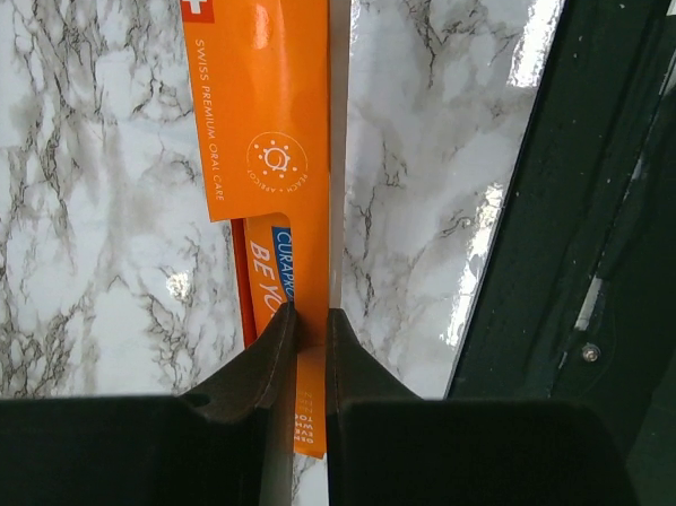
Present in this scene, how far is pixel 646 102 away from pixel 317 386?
24.1cm

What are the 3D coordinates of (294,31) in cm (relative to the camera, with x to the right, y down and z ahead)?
(-0.9, -4.8, 9.6)

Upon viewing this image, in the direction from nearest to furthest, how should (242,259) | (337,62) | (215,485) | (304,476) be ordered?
(215,485) < (337,62) < (242,259) < (304,476)

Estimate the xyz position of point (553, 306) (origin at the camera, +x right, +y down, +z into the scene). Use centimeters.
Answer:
(13.8, 3.4, 28.2)

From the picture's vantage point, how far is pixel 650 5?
0.237 m

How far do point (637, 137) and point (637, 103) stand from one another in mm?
19

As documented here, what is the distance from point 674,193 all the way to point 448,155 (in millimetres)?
131

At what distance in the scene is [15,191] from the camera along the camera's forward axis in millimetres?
319

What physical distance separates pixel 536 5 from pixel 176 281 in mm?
285

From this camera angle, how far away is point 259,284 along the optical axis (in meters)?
0.149

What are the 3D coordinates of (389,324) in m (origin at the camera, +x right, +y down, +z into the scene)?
(0.035, 0.049, 0.303)

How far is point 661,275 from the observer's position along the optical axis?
266mm

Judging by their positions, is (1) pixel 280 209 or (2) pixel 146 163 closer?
(1) pixel 280 209

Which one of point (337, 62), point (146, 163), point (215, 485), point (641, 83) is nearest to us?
point (215, 485)

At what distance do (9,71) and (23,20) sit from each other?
35 millimetres

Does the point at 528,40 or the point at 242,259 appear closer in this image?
the point at 242,259

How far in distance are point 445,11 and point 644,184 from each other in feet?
0.500

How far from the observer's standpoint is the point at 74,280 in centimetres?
33.0

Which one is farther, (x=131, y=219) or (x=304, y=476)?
(x=304, y=476)

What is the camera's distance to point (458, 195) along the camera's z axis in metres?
0.275

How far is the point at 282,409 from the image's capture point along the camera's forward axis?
92 millimetres

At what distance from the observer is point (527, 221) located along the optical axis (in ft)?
0.895

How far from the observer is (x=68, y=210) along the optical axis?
316 millimetres
